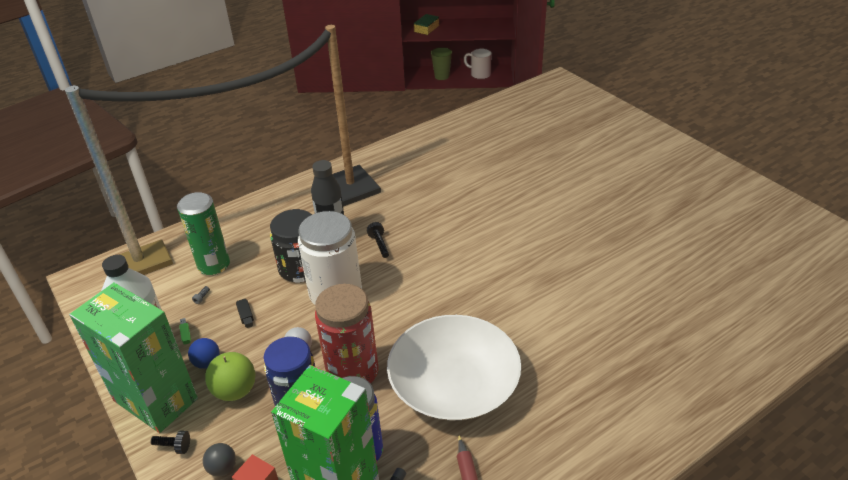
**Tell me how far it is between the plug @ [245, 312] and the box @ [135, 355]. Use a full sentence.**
From the plug @ [245, 312] to the box @ [135, 355] it is 243 mm.

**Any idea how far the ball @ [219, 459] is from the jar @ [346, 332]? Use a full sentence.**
In the real scene, the ball @ [219, 459] and the jar @ [346, 332] are separated by 214 mm, point to point.

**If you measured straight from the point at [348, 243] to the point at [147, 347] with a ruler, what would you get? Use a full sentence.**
The real-world distance between the point at [348, 243] and the point at [147, 347] is approximately 308 mm.

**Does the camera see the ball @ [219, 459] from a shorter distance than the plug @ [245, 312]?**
yes

